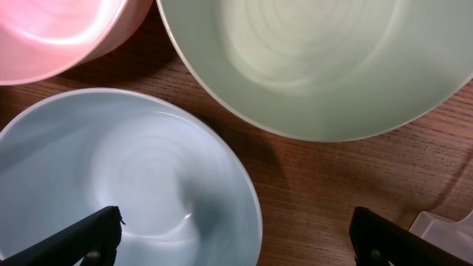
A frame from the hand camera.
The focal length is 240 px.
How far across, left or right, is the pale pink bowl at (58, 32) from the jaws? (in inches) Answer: 3.7in to the left
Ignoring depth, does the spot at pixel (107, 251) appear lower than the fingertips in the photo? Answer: yes
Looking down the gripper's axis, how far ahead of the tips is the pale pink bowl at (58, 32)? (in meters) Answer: 0.066m
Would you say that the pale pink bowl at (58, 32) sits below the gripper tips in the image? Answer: no
